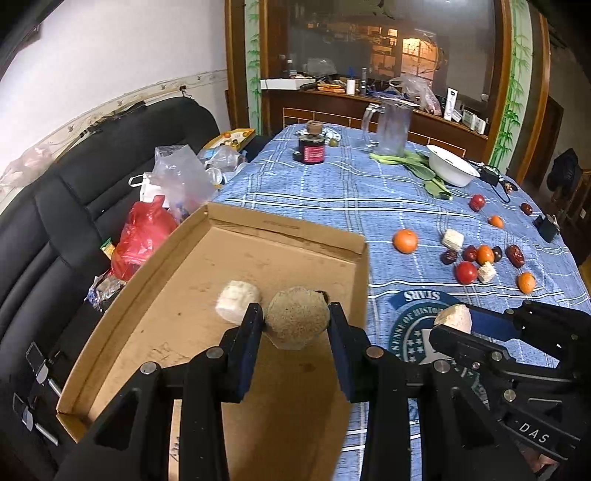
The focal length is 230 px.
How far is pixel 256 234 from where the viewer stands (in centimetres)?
27.9

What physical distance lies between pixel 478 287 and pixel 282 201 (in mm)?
315

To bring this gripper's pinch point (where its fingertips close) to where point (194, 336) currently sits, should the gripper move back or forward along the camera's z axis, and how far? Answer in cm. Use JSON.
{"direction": "forward", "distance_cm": 4.7}

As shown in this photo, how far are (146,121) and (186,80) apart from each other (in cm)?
51.7

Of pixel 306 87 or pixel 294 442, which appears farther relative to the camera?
pixel 306 87

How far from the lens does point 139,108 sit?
2.481ft

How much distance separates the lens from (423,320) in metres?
0.208

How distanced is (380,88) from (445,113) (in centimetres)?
38.5

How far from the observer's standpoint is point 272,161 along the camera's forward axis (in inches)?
17.08

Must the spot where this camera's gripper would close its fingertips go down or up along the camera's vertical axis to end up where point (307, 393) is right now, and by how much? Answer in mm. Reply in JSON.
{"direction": "down", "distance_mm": 79}

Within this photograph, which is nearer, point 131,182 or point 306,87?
point 131,182

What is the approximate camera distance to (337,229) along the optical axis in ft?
0.800

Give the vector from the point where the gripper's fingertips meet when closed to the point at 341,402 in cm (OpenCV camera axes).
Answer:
(3.6, 8.4, 1.5)

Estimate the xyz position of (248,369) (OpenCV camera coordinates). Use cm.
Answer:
(-1.8, 4.7, 7.9)

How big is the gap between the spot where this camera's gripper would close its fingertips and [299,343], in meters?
0.030

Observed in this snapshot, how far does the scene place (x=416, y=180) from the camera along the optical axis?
1.408 feet

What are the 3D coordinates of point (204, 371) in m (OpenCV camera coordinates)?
(-0.031, 0.042, 0.066)

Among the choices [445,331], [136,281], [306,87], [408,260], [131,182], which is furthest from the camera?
[306,87]

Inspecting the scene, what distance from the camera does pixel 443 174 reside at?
41.3 centimetres

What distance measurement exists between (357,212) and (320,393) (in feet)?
0.847

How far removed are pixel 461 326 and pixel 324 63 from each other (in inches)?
54.95

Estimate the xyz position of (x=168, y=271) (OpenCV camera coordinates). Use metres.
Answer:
(-0.139, 0.024, 0.222)

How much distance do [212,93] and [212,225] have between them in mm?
1483

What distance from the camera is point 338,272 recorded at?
0.824 feet

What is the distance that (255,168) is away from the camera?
407 millimetres

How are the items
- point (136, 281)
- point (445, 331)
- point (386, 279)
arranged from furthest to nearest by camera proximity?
point (386, 279) → point (136, 281) → point (445, 331)
